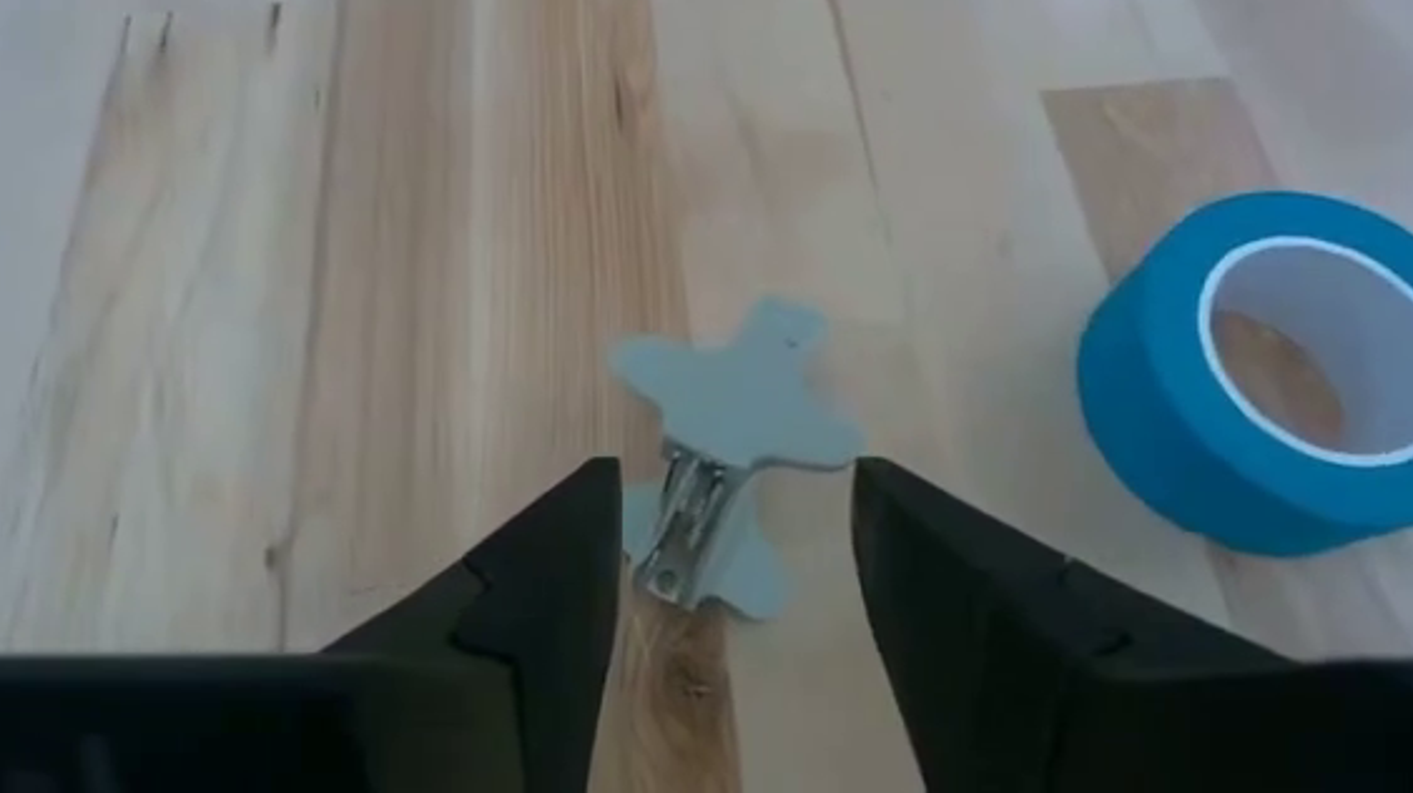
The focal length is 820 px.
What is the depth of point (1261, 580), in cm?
14.4
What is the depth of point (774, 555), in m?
0.146
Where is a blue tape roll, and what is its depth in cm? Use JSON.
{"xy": [1283, 257], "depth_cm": 14.6}
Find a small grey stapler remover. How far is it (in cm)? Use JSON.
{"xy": [749, 420], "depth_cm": 12.4}
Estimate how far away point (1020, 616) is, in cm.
6.5
